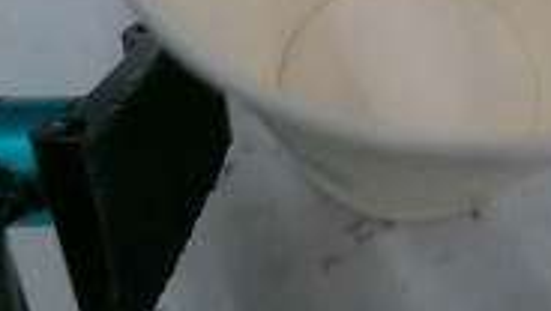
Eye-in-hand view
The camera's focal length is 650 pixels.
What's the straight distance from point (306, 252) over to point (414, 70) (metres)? 0.043 m
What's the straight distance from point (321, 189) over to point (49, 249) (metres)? 0.050 m
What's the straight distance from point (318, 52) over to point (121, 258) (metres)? 0.073 m
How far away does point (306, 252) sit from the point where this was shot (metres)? 0.127 m
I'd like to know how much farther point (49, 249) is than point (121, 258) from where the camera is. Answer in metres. 0.051 m
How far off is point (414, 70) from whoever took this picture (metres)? 0.134 m
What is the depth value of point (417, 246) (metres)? 0.124 m
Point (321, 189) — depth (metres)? 0.130 m
